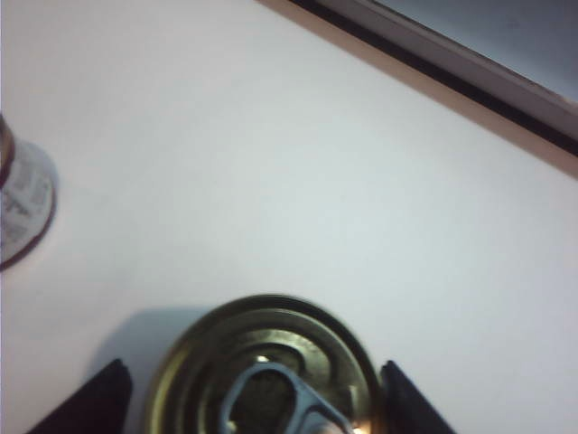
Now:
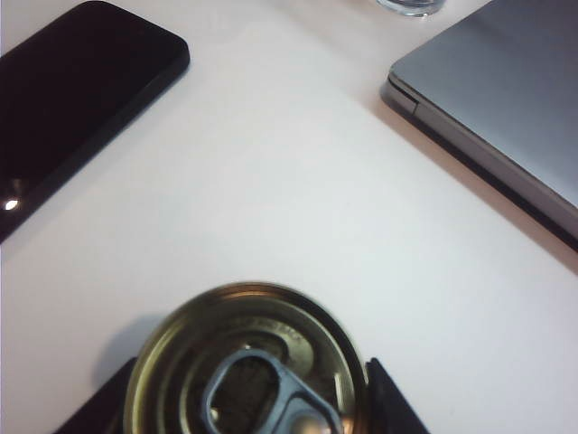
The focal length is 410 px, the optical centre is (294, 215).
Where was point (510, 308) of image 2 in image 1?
[288, 92]
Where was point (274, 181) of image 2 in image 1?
[50, 18]
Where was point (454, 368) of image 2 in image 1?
[225, 146]
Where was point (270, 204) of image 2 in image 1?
[44, 38]
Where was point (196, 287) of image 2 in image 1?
out of view
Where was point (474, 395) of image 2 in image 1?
[243, 165]
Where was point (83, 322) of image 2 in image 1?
out of view
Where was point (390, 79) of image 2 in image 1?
out of view
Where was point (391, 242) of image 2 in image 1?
[171, 53]
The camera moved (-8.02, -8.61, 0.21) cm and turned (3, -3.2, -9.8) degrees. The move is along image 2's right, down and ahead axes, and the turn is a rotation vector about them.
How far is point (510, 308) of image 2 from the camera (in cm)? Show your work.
Match in image 1: (288, 92)
Lens distortion: small
With the camera's turn undone = (288, 92) rotated by (-3, 3.2, 9.8) degrees = (330, 117)
Disparity in y = 117 - 308 = -191 px
Pixels from centre = 117 - 215 = -98 px
Depth = (focal length * move down - pixels from centre * move ahead) / disparity = (410 * (-8.61) - (-98) * 0.21) / (-191) = (-3530.1 - (-20.58)) / (-191) = -3509.52 / (-191) = 18.4 cm
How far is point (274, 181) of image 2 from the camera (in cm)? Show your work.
Match in image 1: (50, 18)
Lens distortion: small
With the camera's turn undone = (50, 18) rotated by (-3, 3.2, 9.8) degrees = (118, 14)
Disparity in y = 14 - 181 = -167 px
Pixels from centre = 14 - 215 = -201 px
Depth = (focal length * move down - pixels from centre * move ahead) / disparity = (410 * (-8.61) - (-201) * 0.21) / (-167) = (-3530.1 - (-42.21)) / (-167) = -3487.89 / (-167) = 20.9 cm
